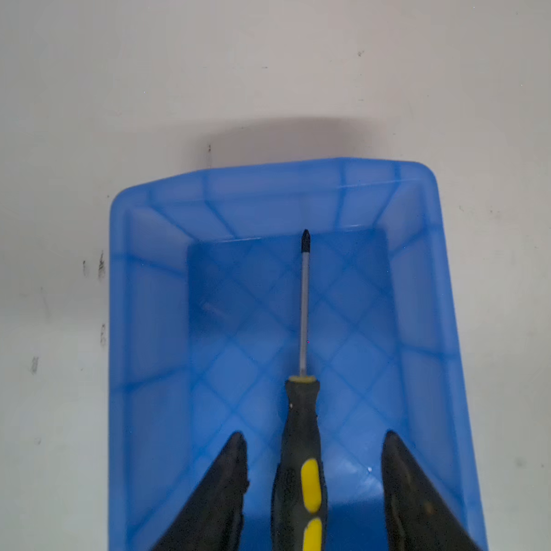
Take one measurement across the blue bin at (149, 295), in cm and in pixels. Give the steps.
True size ≈ 13.2 cm
Edges: (109, 354), (460, 354)
Size in the image = 460 - 109 = 351 px
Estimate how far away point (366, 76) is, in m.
0.200
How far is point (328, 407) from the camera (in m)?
0.167
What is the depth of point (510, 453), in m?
0.167
